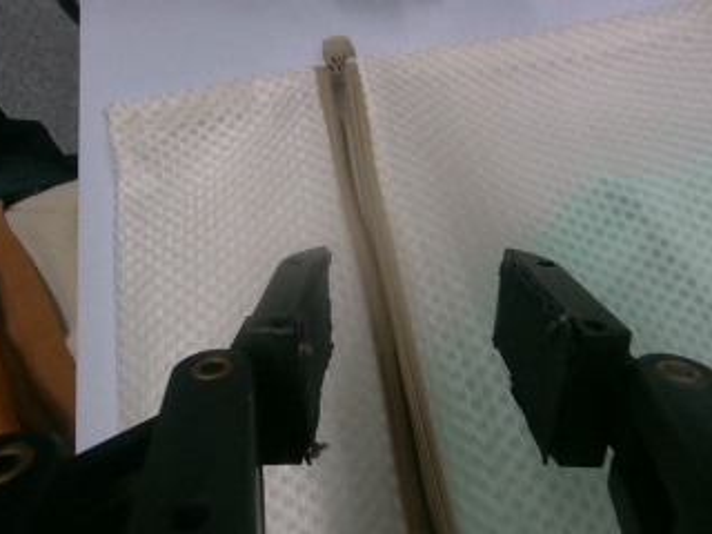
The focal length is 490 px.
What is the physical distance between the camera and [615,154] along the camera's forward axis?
0.16m

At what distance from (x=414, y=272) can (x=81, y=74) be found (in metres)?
0.14

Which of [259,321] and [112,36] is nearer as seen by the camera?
[259,321]

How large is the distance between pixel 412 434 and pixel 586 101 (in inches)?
5.02

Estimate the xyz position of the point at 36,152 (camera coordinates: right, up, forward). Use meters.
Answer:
(-0.236, 0.085, 0.361)

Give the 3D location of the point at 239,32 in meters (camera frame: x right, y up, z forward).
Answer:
(-0.044, 0.090, 0.185)

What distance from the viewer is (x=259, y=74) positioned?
0.585 feet

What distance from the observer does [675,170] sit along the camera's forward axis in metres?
0.15

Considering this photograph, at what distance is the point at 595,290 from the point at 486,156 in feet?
0.18

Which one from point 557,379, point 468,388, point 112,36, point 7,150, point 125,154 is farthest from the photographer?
point 7,150

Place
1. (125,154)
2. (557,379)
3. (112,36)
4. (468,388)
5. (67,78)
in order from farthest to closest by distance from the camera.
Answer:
(67,78) > (112,36) > (125,154) > (468,388) > (557,379)

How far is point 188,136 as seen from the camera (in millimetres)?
163

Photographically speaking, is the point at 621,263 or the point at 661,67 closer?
the point at 621,263

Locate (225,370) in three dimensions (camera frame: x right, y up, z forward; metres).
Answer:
(-0.019, -0.015, 0.070)

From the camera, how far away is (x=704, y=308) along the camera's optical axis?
5.41 inches

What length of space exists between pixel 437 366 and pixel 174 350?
0.250 ft

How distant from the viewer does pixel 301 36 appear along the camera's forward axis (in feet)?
0.60

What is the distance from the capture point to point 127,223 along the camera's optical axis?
15.5 centimetres

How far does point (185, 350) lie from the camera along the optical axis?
5.58 inches

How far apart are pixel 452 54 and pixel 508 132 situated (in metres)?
0.04

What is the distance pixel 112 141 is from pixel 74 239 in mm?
80

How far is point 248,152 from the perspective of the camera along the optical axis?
0.16 metres

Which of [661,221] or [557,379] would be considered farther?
[661,221]
